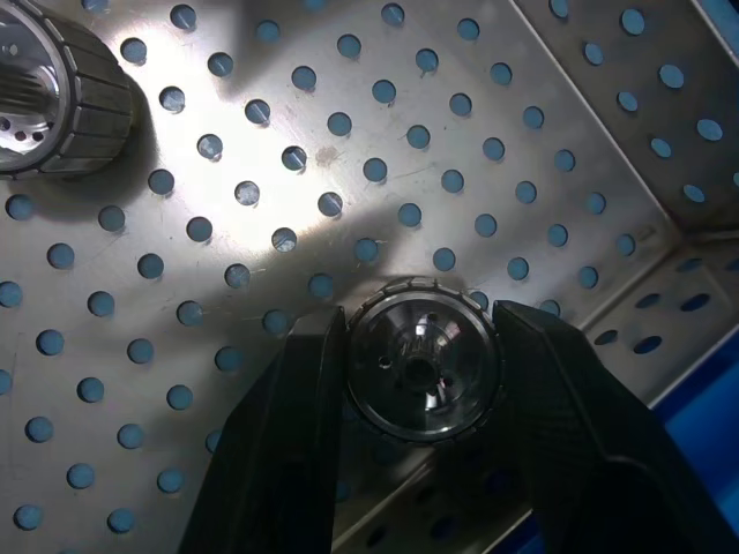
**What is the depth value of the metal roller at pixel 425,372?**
97mm

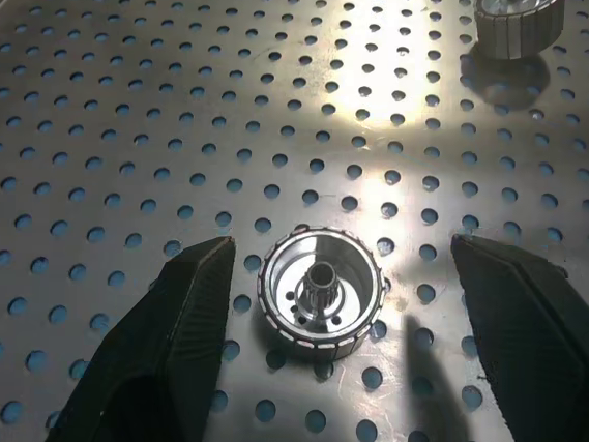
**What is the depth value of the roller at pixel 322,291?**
106mm

